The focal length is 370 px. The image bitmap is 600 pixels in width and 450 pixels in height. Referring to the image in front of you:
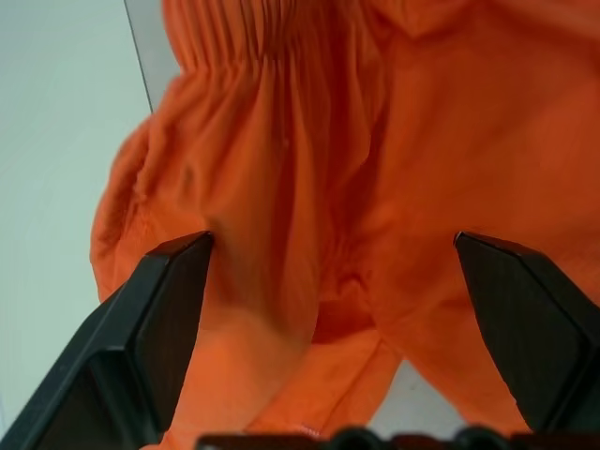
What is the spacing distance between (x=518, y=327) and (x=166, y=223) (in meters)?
0.090

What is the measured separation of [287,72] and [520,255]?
7.5 centimetres

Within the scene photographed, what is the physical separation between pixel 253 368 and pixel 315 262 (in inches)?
1.55

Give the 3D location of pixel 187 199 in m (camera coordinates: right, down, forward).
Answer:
(-0.030, -0.007, 0.098)

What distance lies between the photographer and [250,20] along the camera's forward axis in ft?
0.294

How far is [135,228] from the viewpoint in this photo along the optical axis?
0.113m

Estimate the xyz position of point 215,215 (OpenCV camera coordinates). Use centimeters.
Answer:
(-2.2, -0.3, 9.5)

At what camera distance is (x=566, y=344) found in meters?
0.066

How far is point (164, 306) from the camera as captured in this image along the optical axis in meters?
0.071

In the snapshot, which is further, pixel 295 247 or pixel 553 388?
pixel 295 247

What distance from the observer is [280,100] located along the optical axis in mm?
101

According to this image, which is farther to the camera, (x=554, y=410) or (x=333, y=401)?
(x=333, y=401)

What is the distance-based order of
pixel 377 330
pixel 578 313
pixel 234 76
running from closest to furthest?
pixel 578 313 < pixel 234 76 < pixel 377 330

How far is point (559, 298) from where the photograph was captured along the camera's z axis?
0.226ft

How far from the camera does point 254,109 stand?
3.79 inches

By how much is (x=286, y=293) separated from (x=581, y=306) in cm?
6.9

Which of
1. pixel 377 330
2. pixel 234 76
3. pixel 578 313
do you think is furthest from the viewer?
pixel 377 330

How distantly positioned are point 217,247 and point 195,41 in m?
0.055

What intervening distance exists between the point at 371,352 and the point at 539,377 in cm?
11.5

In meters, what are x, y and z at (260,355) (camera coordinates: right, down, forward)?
(-0.012, 0.040, 0.113)

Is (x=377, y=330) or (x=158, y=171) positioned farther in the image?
(x=377, y=330)

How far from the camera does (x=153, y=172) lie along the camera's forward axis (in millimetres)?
105

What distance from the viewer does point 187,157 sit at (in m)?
0.095
